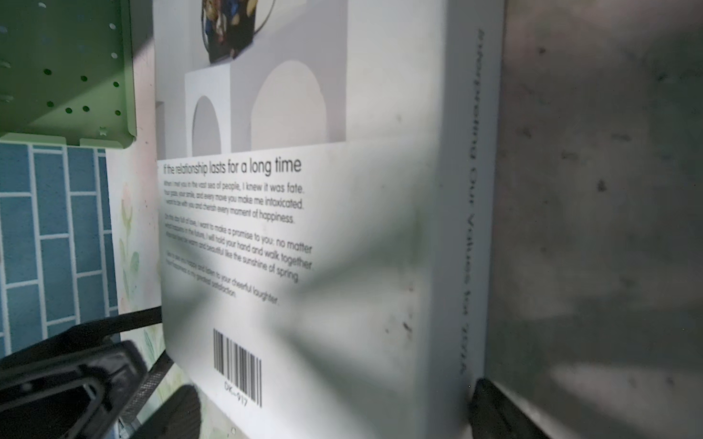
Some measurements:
Taking depth into account, the point at x=570, y=241 and the point at x=107, y=188 are 66 centimetres apart.
From the lens, the point at x=395, y=154 is about 8 centimetres away.
Comparing the point at x=107, y=188 with the point at x=412, y=358, the object at greater depth is the point at x=107, y=188.
The distance from the camera to the point at x=351, y=184 is 9 centimetres.
The point at x=15, y=26 and the point at x=351, y=184 sit about 40 centimetres from each other.
Looking through the camera, the point at x=386, y=278 is about 8 centimetres away.
The Euclidean distance from the point at x=386, y=278 to the point at x=395, y=154 measures 3 centimetres.
Comparing how far the point at x=15, y=26 and the point at x=570, y=241 are from the camera, the farther is the point at x=15, y=26.
